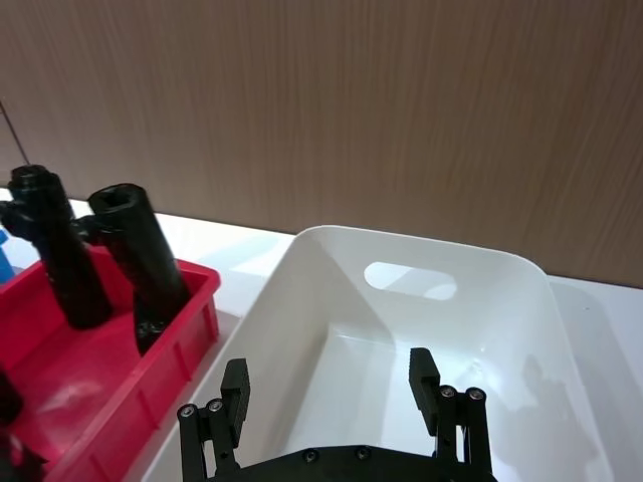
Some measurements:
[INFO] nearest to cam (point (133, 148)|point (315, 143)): point (315, 143)
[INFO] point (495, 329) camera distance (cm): 33.5
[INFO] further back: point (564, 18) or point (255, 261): point (255, 261)
